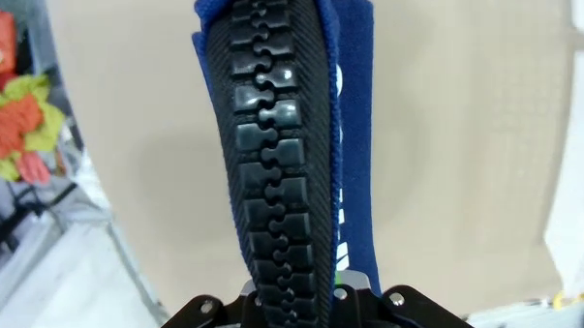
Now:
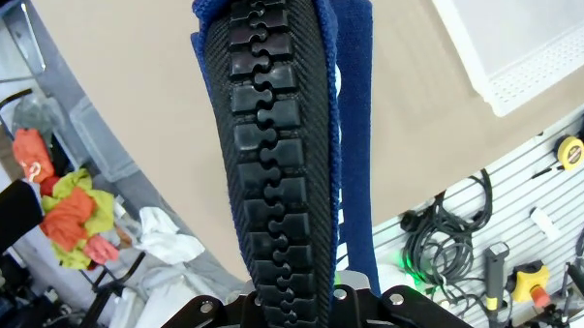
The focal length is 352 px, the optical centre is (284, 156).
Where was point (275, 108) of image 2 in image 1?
moved
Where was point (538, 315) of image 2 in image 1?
out of view
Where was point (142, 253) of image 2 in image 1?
[74, 184]
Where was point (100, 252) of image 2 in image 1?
[31, 170]
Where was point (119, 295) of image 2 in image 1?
[38, 215]
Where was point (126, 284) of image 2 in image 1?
[48, 208]
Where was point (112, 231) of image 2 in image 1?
[51, 154]
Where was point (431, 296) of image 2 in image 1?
out of view
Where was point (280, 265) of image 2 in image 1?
on the gripper
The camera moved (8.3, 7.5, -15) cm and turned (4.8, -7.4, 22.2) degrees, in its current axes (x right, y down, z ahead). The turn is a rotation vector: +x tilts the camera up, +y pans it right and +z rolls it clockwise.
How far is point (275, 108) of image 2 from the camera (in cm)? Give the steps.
Same point in image 1: it moved, so can't triangulate
Estimated depth ≈ 7.0 cm
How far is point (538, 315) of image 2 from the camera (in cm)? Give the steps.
Same point in image 1: out of view, so can't triangulate
Estimated depth ≈ 67.9 cm
